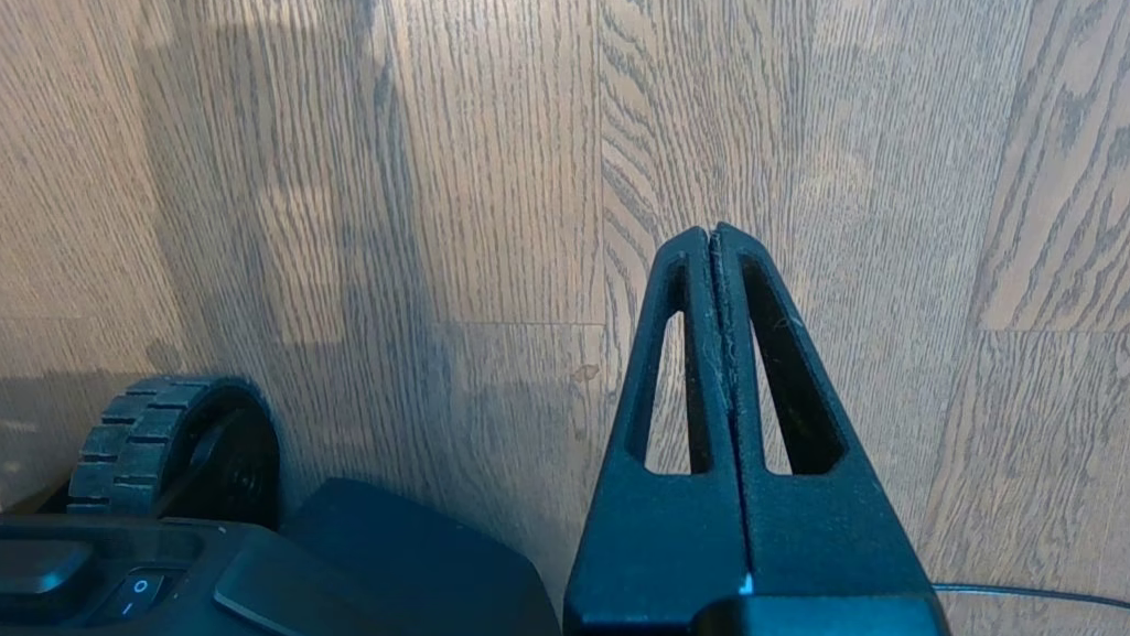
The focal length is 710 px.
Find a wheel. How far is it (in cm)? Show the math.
Location: (182, 439)
Edges: (85, 441), (277, 452)
Size in pixels = √((277 − 85)² + (452 − 441)²) = 192 px
Actual size ≈ 12.6 cm
Distance from the camera = focal length × actual size ÷ size in pixels = 710 × 12.6 ÷ 192 = 46.6 cm
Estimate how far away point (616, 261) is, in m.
0.48
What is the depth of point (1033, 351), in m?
0.49
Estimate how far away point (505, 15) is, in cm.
41.7
